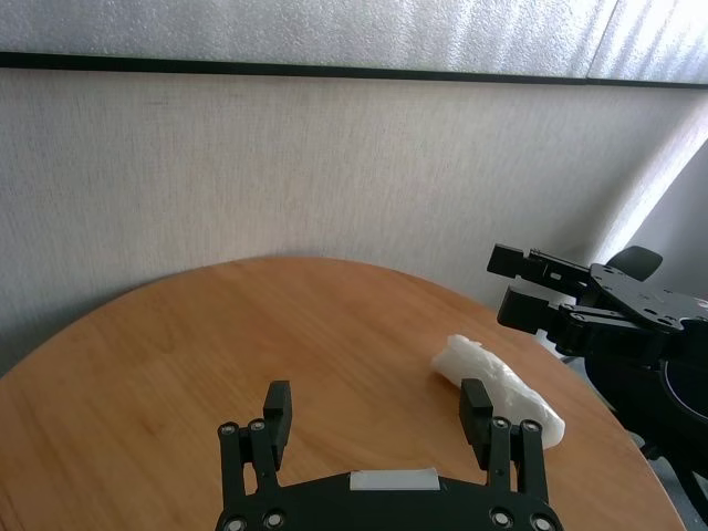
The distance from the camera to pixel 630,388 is 1.01m.
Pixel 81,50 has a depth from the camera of 0.35m.
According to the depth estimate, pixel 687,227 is 1.11m from the camera.
